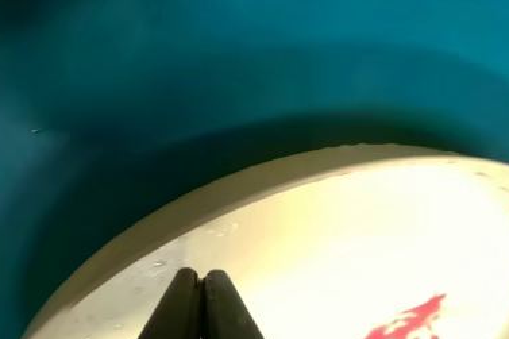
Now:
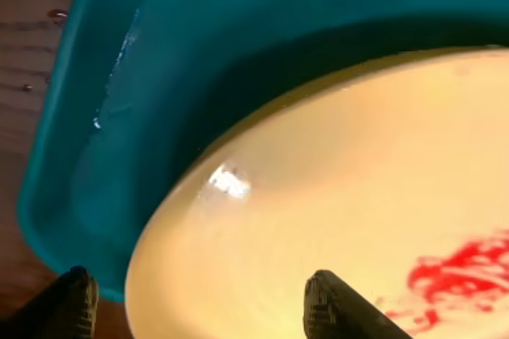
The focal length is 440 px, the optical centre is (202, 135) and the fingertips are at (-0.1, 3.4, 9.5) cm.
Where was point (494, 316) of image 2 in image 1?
out of view
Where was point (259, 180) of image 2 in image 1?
[123, 320]
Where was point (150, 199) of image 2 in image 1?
out of view
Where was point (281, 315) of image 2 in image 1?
out of view
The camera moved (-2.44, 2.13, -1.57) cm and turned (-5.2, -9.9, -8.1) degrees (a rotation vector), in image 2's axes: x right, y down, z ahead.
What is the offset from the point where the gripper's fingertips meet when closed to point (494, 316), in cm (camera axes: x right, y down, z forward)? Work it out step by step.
In image 1: out of view, so can't triangulate
Depth by eye ≈ 18.2 cm
Right of the camera ≈ 12.3 cm
Down from the camera ≈ 7.6 cm
From the fingertips = (right, down, depth) - fingertips = (12.3, 7.6, 18.2) - (-0.1, 3.4, 9.5) = (12.4, 4.2, 8.7) cm
Between the fingers? no
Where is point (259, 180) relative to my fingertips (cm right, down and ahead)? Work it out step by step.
In image 1: (123, 320)
Lens distortion: small
With the camera's turn undone = (123, 320) rotated by (5.2, 9.9, 8.1) degrees = (180, 265)
Shift in y = 265 - 180 = 85 px
Pixels from centre = 265 - 135 = 130 px
Depth = (focal length * move down - pixels from centre * move ahead) / shift = (440 * 2.13 - 130 * (-1.57)) / 85 = (937.2 - (-204.1)) / 85 = 1141.3 / 85 = 13.4 cm
Right of the camera = (x - centre x) * depth / focal length = (259 - 202) * 13.4 / 440 = 1.7 cm
Down from the camera = (y - centre y) * depth / focal length = (180 - 135) * 13.4 / 440 = 1.4 cm
From the fingertips = (right, down, depth) - fingertips = (1.7, 1.4, 13.4) - (-0.1, 3.4, 9.5) = (1.8, -2.0, 3.9) cm
Between the fingers? no
